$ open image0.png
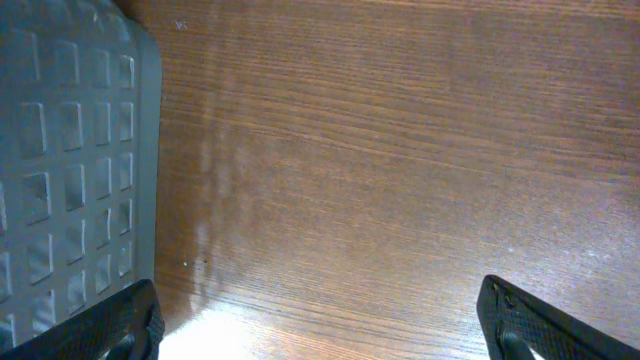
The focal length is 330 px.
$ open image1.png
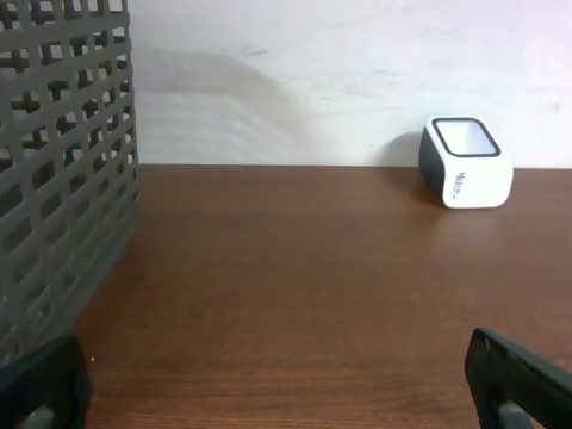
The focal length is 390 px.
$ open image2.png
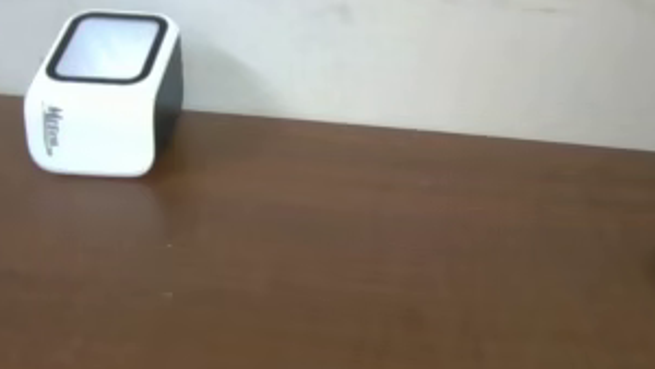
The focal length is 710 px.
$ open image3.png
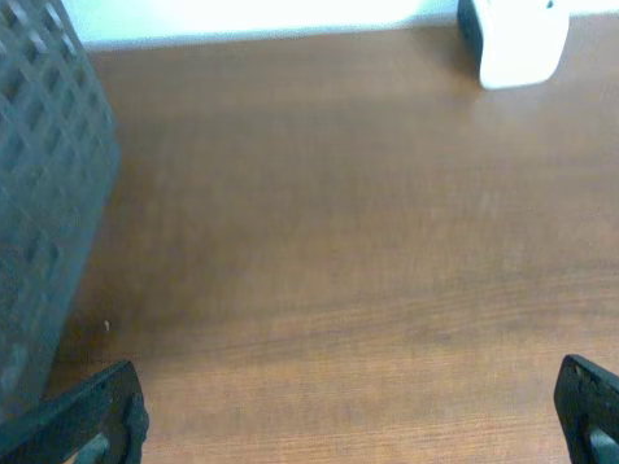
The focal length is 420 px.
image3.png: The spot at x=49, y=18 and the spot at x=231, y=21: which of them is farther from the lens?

That would be the spot at x=231, y=21.

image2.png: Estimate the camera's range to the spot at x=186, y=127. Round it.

It's about 0.62m away.

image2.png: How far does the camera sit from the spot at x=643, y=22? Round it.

About 0.56m from the camera.

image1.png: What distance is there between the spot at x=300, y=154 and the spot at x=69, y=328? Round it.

Straight line: 0.42m.

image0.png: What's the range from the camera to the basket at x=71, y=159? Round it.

Roughly 0.19m from the viewpoint.

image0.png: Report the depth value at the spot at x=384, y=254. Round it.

Around 0.26m.

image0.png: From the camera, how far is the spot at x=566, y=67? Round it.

The camera is 0.21m from the spot at x=566, y=67.

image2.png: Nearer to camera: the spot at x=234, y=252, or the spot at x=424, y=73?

The spot at x=234, y=252.

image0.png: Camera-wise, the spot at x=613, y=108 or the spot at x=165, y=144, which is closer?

The spot at x=613, y=108, it seems.

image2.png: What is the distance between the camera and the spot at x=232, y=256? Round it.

Somewhere near 0.45m.

